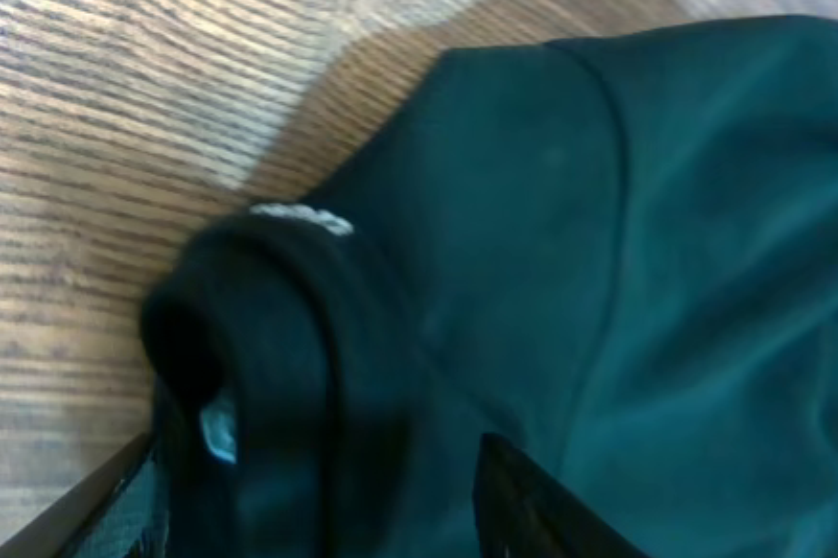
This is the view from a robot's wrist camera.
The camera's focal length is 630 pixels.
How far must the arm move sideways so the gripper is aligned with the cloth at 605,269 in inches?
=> Right: 2.4 in.
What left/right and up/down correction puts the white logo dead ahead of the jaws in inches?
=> Left: 0.2 in and up: 1.0 in.
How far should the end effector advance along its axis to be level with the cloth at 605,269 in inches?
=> Approx. 1.9 in.
